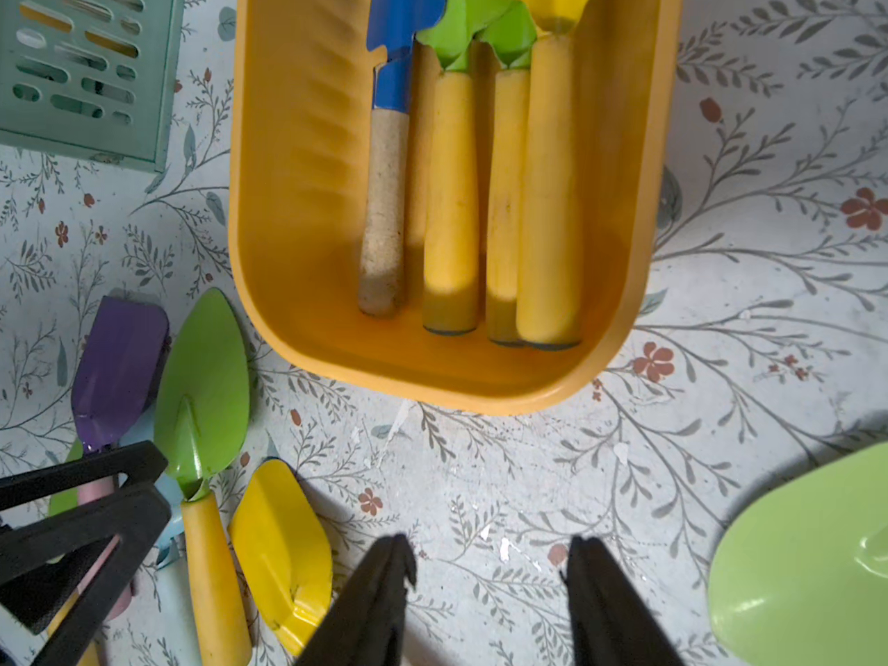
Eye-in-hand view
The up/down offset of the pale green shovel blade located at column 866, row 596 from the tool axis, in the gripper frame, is 8cm down.
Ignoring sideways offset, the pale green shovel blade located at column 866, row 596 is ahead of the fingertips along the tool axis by 5cm.
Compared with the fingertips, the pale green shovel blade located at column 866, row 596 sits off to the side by 14cm right.
